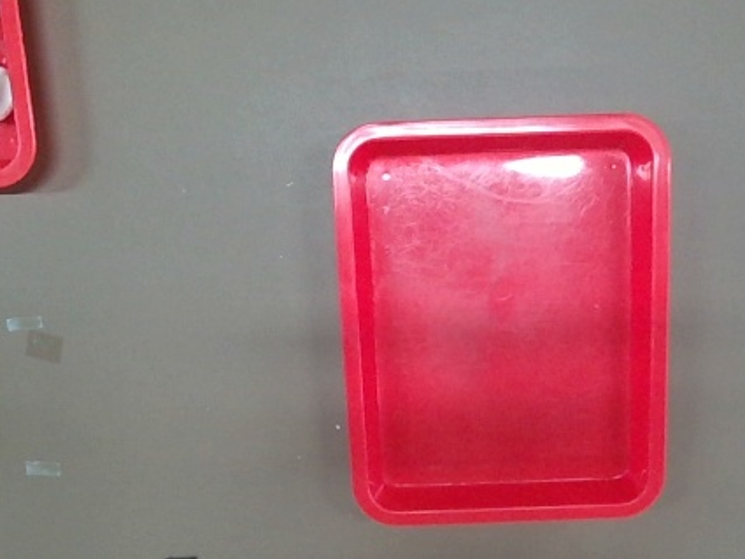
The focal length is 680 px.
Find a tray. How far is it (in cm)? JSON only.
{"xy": [503, 244], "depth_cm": 56.7}
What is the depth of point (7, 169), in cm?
52.9
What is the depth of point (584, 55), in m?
0.54
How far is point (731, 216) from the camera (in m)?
0.56
